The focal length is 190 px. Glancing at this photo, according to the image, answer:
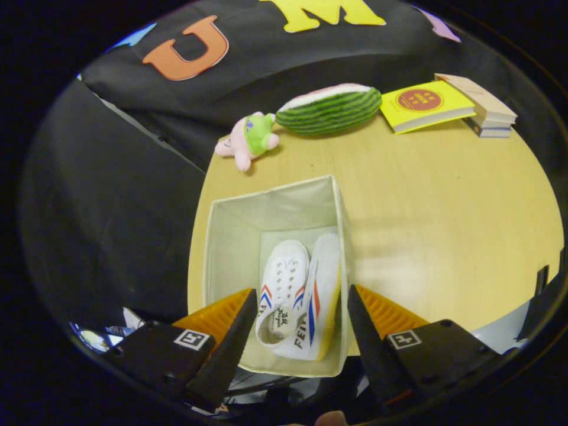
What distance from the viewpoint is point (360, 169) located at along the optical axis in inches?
12.66

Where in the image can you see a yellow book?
[425, 104]

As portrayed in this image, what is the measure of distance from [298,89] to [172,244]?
0.765 meters

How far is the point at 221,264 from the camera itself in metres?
0.235

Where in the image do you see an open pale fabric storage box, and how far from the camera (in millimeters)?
(232, 236), 268 millimeters

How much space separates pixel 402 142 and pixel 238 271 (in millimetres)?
406

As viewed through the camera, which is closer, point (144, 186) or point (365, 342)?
point (365, 342)

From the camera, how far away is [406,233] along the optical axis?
0.236 m

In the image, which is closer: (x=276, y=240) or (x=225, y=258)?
(x=225, y=258)

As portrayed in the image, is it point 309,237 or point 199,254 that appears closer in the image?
point 309,237

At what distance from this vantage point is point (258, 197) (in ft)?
0.751

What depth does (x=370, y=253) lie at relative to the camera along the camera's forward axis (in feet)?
0.814

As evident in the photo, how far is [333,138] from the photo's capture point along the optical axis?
39.1cm

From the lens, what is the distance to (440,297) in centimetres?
16.7

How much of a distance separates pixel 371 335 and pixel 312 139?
1.453ft

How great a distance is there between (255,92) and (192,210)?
57.9cm

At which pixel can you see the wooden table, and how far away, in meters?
[439,202], 0.228 meters

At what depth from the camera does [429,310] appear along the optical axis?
0.547 feet

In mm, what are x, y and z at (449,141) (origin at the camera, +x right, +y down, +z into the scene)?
(342, -179, 253)

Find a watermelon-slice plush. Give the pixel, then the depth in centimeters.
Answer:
(330, 108), 34.1 centimeters

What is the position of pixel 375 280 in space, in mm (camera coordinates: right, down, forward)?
(124, 107, 226)
